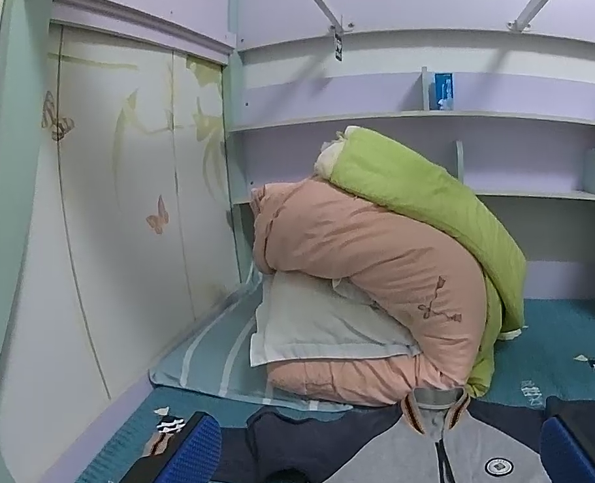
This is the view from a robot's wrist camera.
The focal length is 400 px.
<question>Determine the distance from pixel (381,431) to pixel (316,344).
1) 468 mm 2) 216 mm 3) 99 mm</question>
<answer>2)</answer>
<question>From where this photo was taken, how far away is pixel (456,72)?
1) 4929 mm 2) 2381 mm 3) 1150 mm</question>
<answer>3)</answer>
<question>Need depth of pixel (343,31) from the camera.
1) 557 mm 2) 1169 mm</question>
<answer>2)</answer>
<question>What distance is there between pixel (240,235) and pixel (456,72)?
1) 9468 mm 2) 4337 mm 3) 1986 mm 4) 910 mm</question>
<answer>4)</answer>
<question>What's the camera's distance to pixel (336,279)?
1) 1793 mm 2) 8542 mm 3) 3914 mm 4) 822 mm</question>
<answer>4)</answer>
